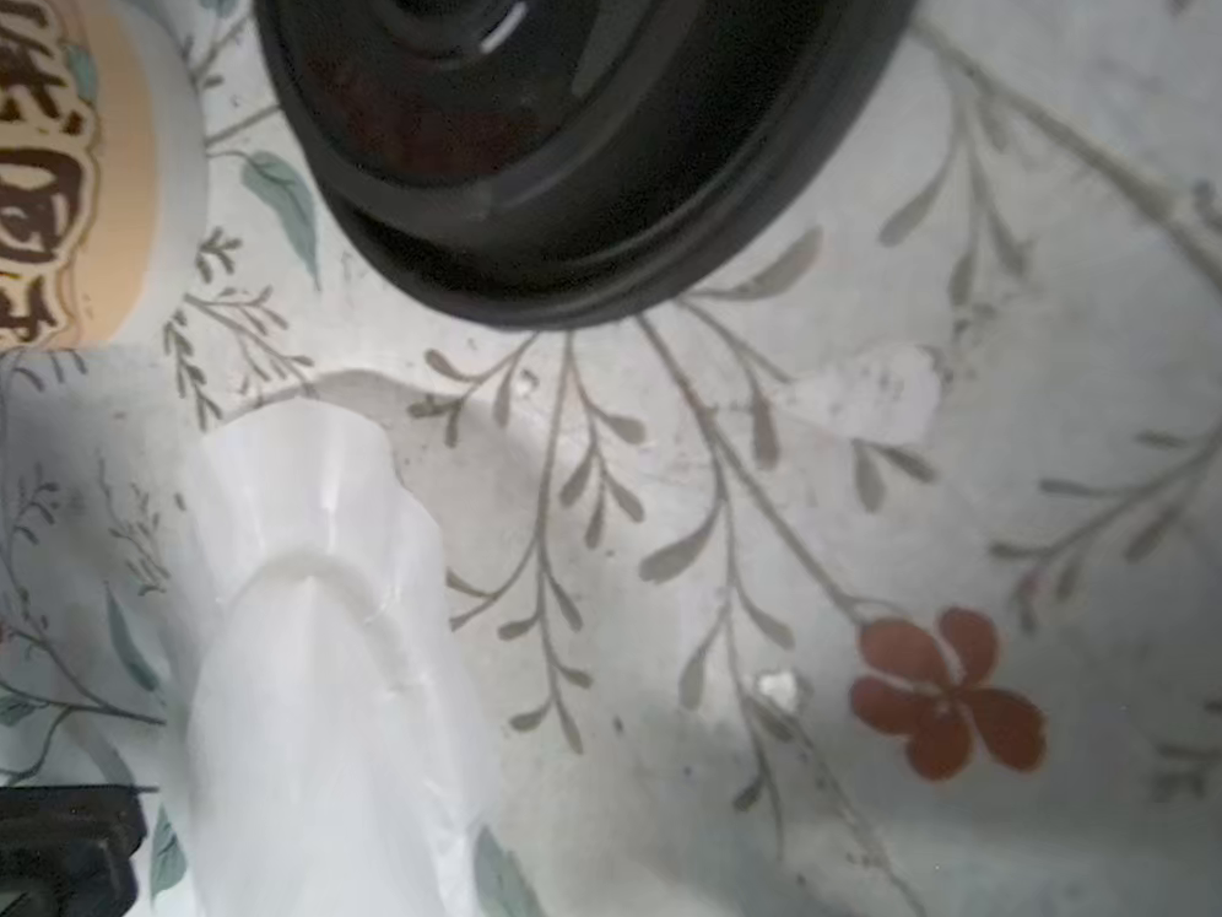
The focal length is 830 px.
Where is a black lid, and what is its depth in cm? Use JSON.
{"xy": [584, 21], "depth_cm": 8.2}
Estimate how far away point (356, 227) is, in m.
0.119
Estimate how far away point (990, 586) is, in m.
0.085
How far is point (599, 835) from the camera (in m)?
0.118
